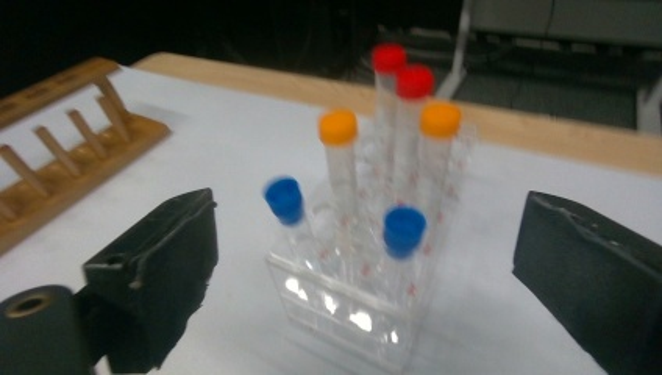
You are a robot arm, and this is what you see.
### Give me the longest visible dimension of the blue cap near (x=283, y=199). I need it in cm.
2.1

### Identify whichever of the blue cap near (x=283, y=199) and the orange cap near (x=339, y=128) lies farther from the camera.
orange cap

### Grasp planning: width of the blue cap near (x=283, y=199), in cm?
1.4

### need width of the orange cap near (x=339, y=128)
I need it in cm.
1.9

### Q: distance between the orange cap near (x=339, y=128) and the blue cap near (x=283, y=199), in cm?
5.1

